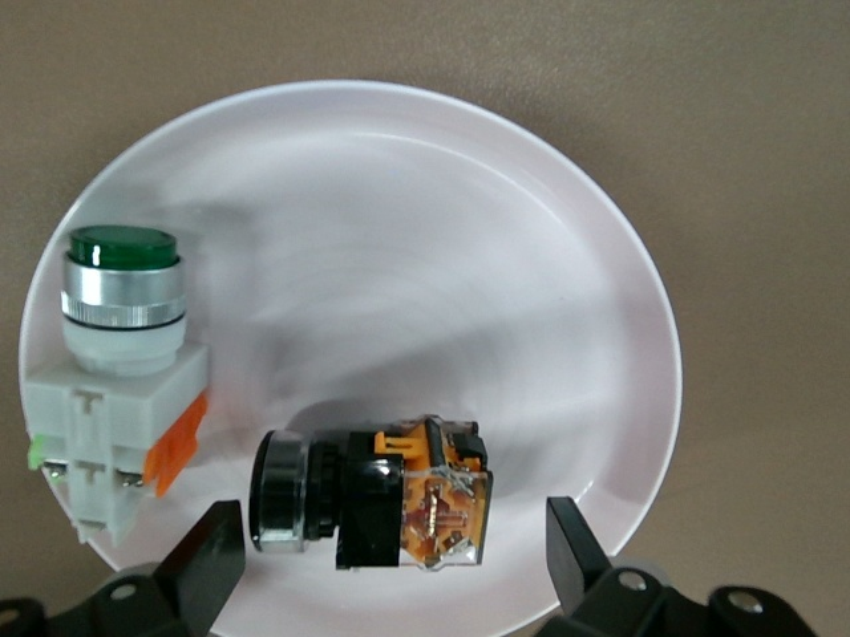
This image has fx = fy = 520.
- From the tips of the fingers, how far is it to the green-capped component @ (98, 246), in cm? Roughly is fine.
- 11 centimetres
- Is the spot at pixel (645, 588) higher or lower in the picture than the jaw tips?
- lower
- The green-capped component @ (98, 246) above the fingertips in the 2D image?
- yes
